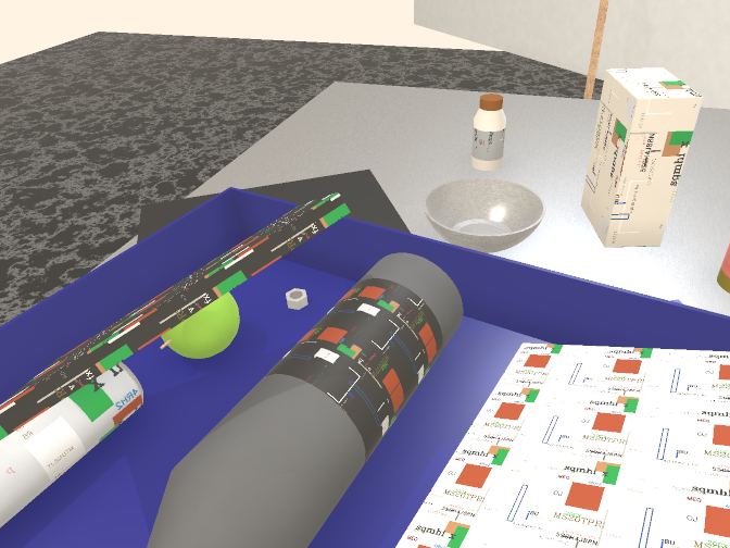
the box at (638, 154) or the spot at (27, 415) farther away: the box at (638, 154)
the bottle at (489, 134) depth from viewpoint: 753 mm
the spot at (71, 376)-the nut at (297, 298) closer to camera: the spot at (71, 376)
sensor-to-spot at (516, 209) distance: 652 mm
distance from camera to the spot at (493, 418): 379 mm
